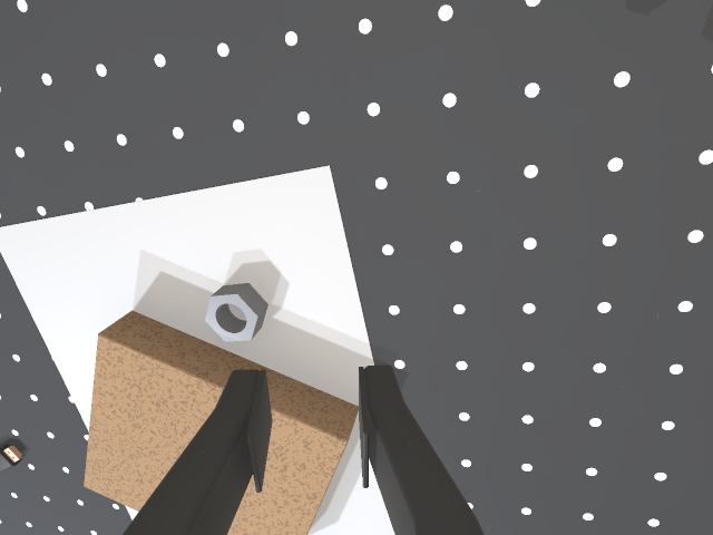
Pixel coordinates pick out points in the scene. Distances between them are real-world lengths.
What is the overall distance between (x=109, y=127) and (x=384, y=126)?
0.544ft

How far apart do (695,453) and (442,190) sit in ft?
0.71

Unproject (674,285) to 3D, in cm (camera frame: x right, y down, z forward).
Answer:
(16.5, 1.0, 23.6)

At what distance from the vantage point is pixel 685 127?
21.0 centimetres

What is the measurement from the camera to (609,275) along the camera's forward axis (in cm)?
24.1

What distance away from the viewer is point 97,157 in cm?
28.1

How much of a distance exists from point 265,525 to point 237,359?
12.1 cm

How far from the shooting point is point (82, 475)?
402 millimetres

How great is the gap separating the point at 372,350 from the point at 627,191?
0.546 ft

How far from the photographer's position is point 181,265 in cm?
29.7

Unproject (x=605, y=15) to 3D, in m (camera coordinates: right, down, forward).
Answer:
(0.109, -0.111, 0.200)

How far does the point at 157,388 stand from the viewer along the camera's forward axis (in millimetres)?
295

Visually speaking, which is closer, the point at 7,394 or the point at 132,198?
the point at 132,198

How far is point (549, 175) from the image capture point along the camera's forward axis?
0.23 metres

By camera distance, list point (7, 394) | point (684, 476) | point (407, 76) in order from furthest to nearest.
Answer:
point (7, 394) > point (684, 476) > point (407, 76)

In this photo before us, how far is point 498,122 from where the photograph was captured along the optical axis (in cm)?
22.5

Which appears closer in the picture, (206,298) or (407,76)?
(407,76)
